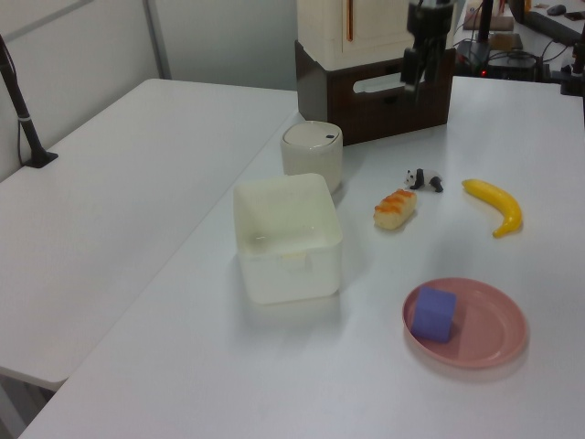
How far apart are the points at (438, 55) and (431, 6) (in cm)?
12.2
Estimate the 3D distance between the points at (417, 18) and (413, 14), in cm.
1.0
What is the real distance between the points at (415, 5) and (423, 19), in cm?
3.2
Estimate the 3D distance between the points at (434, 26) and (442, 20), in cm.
1.5
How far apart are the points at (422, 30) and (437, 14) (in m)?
0.035
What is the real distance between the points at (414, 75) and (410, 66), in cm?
1.7
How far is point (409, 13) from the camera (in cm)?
94.0
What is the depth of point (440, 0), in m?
0.892
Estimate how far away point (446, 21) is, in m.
0.928
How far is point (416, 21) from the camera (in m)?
0.933
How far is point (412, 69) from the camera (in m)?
0.948
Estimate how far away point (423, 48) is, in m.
0.952
